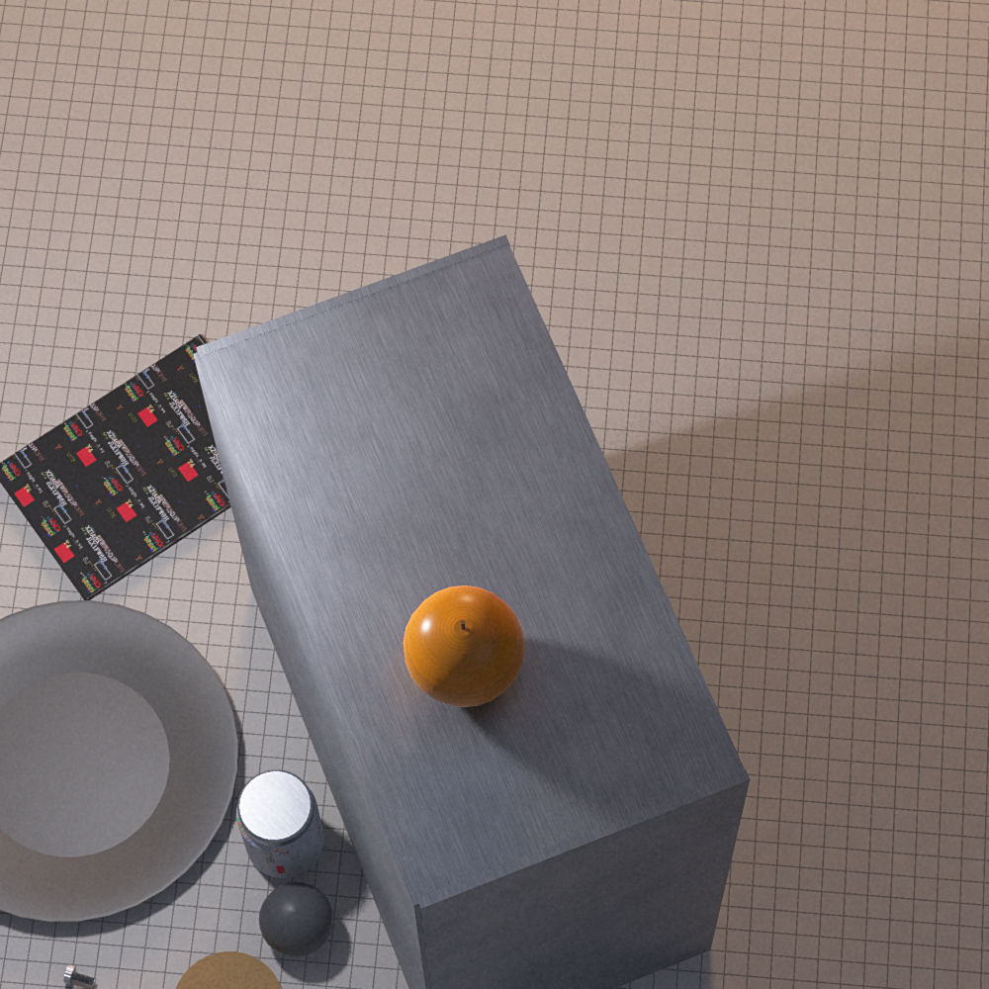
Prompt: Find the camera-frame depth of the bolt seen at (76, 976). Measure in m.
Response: ~2.35 m

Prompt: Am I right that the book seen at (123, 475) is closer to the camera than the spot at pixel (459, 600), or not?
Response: nope

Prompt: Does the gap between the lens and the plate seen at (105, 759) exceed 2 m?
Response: yep

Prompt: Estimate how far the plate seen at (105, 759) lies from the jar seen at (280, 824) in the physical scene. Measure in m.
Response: ~0.19 m

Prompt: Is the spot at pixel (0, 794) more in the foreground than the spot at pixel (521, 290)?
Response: nope

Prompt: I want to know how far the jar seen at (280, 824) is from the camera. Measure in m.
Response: ~2.29 m

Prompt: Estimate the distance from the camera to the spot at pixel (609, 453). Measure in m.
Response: ~2.51 m

